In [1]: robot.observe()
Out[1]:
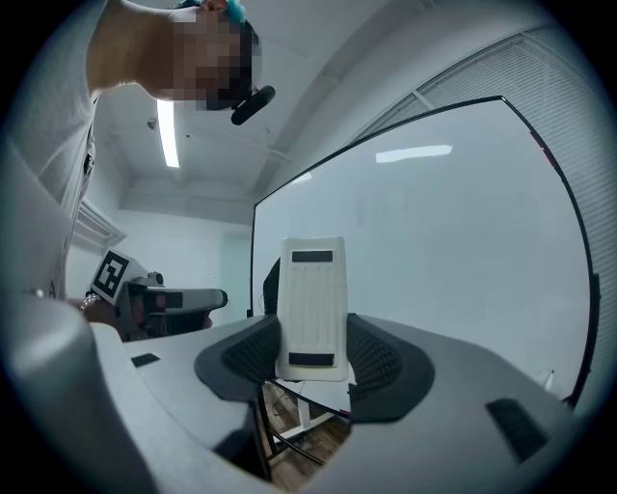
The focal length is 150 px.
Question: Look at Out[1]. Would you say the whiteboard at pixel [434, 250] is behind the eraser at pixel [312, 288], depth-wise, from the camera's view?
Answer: yes

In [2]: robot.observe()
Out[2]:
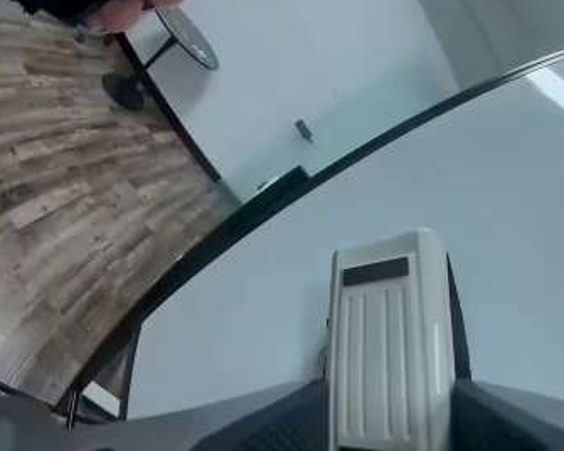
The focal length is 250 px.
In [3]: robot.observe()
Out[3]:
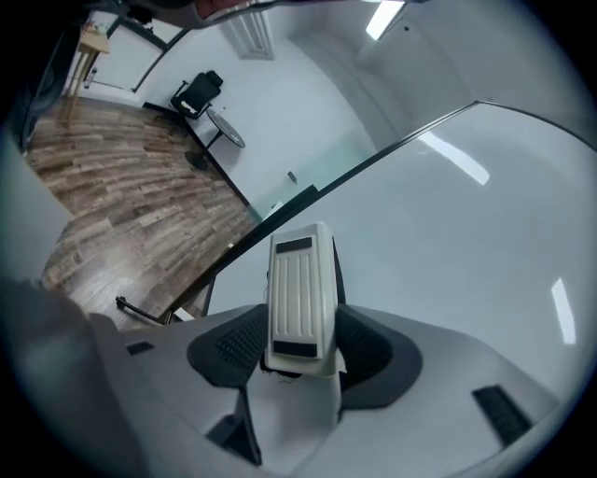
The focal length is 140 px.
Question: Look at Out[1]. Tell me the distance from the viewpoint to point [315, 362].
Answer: Point [315, 362] sits about 0.10 m away.

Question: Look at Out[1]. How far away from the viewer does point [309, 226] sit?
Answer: About 0.51 m from the camera.

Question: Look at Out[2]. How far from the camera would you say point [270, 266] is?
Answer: I'd say 0.23 m.

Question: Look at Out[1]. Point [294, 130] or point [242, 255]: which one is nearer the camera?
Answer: That would be point [294, 130].

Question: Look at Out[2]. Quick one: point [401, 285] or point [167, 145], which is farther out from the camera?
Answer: Point [167, 145] is more distant.

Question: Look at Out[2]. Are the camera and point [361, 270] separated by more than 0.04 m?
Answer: yes

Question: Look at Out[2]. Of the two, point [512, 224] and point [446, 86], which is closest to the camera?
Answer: That's point [512, 224].

